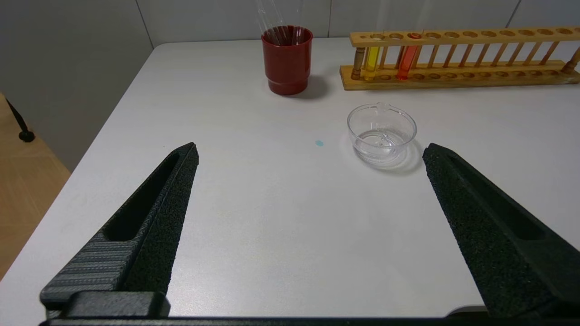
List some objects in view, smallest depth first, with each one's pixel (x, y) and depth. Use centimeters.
1. clear glass bowl: [380, 133], 42.3 cm
2. dark red cup: [287, 67], 45.9 cm
3. yellow test tube: [369, 74], 50.9 cm
4. wooden test tube rack: [502, 57], 57.7 cm

